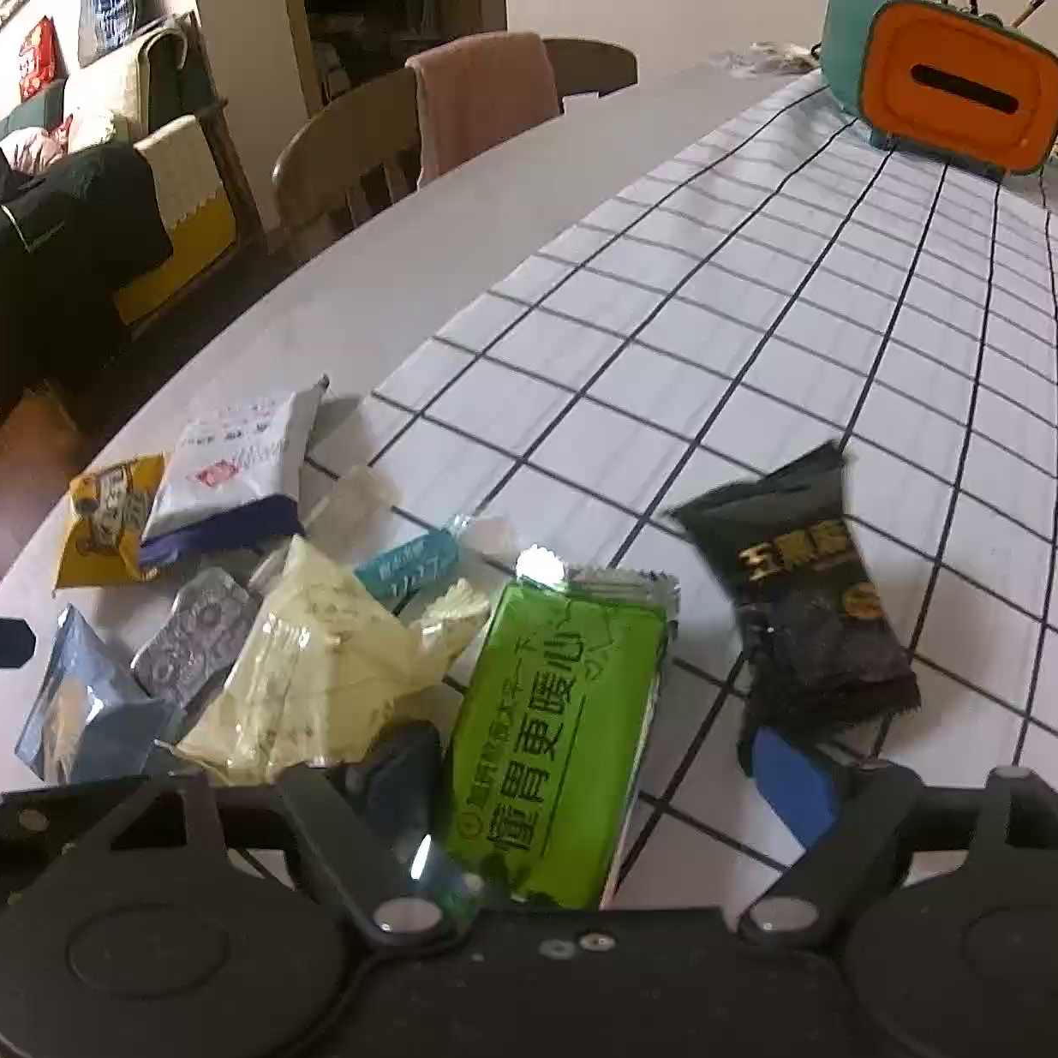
- Going sideways from the left border of the picture to the dark snack packet @ 828,663, would the path cross the green packet @ 548,736's horizontal position?
Options: yes | no
- yes
- Scanning this image left to right, as in English, would you reach the dark snack packet @ 828,663 after or before the centre?
Options: before | after
- after
